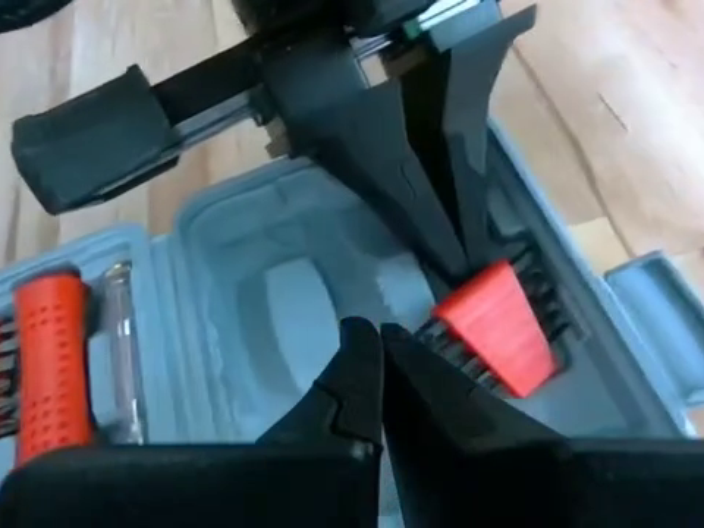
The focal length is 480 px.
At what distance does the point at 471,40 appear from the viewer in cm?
12.9

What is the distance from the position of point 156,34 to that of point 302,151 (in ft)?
0.62

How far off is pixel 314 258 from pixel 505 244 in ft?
0.22

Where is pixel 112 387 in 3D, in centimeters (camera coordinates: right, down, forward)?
(-7.5, 3.9, 14.7)

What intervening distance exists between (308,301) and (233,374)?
3.5cm

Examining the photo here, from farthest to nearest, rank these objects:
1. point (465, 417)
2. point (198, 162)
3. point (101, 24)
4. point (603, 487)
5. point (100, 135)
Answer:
point (101, 24) > point (198, 162) > point (100, 135) > point (465, 417) > point (603, 487)

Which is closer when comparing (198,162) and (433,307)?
(433,307)

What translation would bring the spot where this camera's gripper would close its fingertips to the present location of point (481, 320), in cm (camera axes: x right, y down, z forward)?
(3.3, -0.1, 4.1)

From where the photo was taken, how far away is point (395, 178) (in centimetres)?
14.2

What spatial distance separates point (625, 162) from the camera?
17.9cm

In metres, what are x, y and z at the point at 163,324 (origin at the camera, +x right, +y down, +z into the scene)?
(-0.062, 0.020, 0.155)

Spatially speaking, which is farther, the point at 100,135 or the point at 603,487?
the point at 100,135

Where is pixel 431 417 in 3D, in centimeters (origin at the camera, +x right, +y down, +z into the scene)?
(1.1, 2.1, 6.6)

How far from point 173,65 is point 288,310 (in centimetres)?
16.3

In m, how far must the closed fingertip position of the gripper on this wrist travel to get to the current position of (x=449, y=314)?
0.05

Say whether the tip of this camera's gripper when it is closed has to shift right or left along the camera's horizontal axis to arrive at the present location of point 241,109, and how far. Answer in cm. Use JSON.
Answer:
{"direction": "left", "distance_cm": 3.8}

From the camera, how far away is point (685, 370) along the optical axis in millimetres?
139

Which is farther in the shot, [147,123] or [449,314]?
[449,314]

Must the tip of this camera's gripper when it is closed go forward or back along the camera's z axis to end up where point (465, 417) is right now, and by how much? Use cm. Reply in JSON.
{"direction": "back", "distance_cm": 4.4}

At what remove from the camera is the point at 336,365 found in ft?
0.26

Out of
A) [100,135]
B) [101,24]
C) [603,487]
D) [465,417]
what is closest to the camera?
[603,487]

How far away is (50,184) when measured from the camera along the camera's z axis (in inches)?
4.15

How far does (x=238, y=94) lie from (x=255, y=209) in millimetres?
59

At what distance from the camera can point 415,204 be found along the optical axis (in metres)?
0.15

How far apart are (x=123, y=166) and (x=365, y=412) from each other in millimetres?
83

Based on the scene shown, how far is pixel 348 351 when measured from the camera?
3.44 inches

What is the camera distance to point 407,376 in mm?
78
